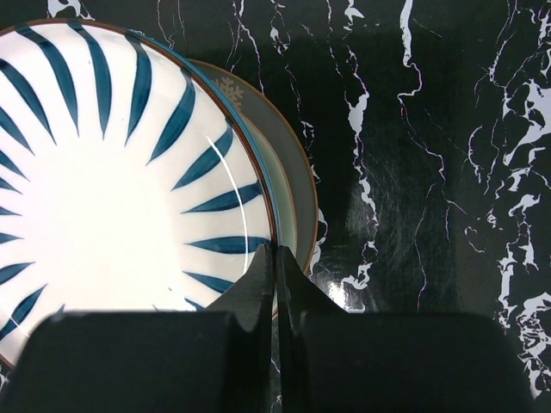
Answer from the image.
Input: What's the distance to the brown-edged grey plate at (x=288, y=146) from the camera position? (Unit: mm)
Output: Somewhere near 217 millimeters.
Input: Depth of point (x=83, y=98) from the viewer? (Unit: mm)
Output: 161 millimeters from the camera.
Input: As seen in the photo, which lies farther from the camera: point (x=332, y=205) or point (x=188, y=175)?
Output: Farther: point (x=332, y=205)
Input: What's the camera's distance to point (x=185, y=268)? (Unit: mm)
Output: Around 174 millimeters.
